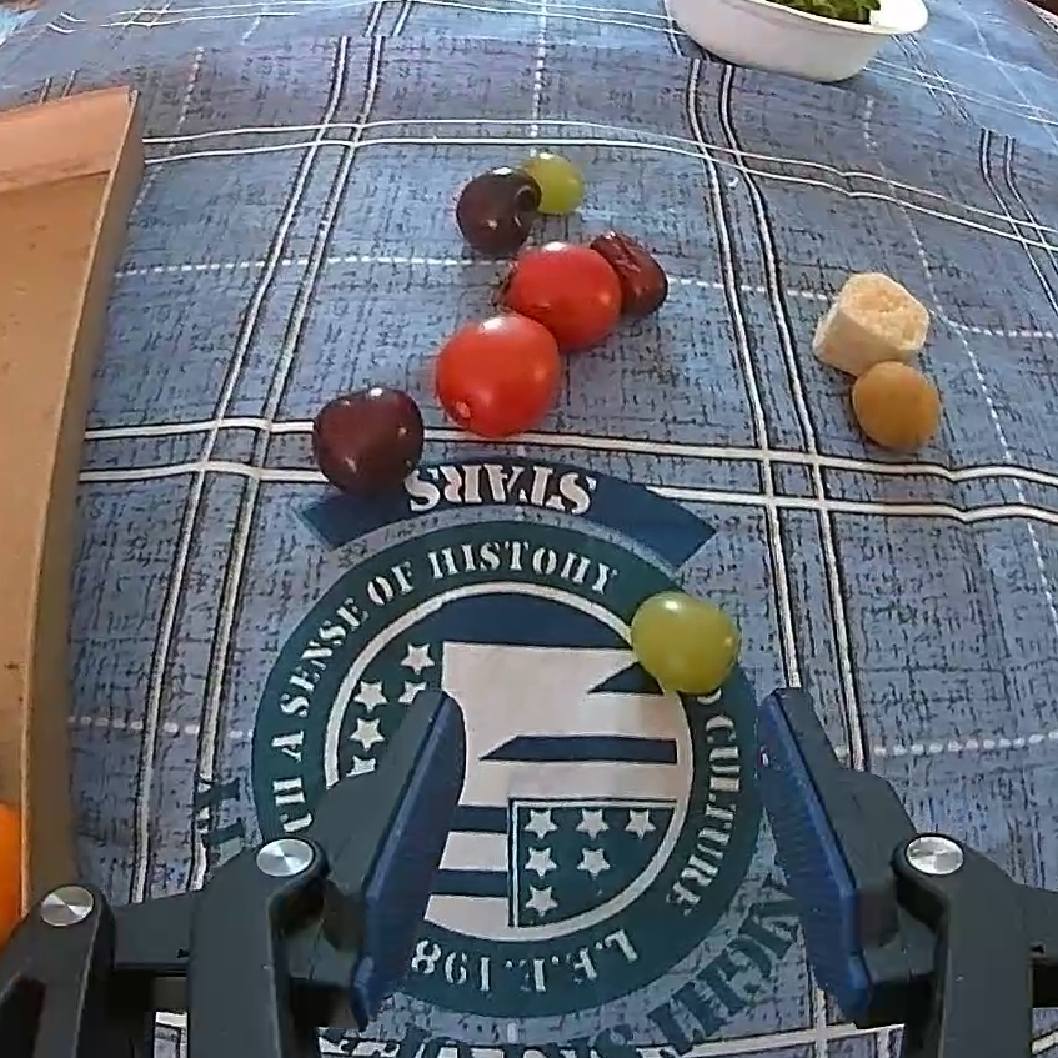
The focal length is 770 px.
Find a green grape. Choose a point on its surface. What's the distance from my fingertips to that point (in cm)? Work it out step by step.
Where the fingertips would meet: pixel (607, 710), depth ~ 13.1 cm
Green grape: pixel (683, 640), depth ~ 17.2 cm
Forward = object depth - fingertip depth = 17.2 - 13.1 = 4.1 cm
Right of the fingertips ~ 1.7 cm
Down from the fingertips ~ -0.5 cm
Total distance = sqrt(forward**2 + right**2 + down**2) = sqrt(4.1**2 + 1.7**2 + (-0.5)**2) = 4.5 cm
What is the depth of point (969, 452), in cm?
23.3
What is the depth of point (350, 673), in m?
0.172
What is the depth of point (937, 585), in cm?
20.7
